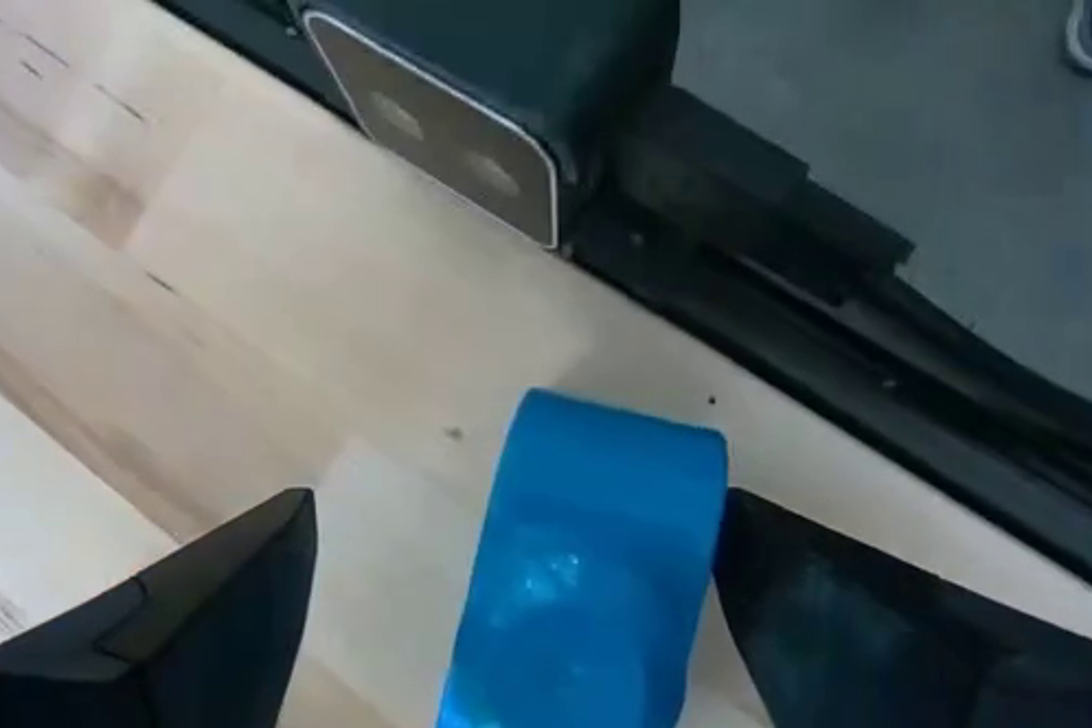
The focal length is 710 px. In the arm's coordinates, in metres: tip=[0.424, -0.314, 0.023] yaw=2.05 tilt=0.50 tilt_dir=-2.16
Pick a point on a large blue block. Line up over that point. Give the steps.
Large blue block: pixel (584, 590)
Spot straight below the gripper: (522, 525)
Offset right in the picture: about 0.011 m
Offset up in the picture: about -0.007 m
Picture right, in the arm's axes = (cos(yaw), sin(yaw)) = (cos(2.05), sin(2.05)) = (-0.461, 0.887)
Picture up, in the arm's axes = (-sin(yaw), cos(yaw)) = (-0.887, -0.461)
Move = offset right * picture right + offset up * picture up = 0.011 * (-0.461, 0.887) + (-0.007) * (-0.887, -0.461) = (0.001, 0.013) m
New position = tip + move = (0.424, -0.314) + (0.001, 0.013) = (0.425, -0.301) m
Length of the move = sqrt(0.001^2 + 0.013^2) = 0.013 m
Lined up before moving (within 0.02 m)? 0.013 < 0.02, so yes
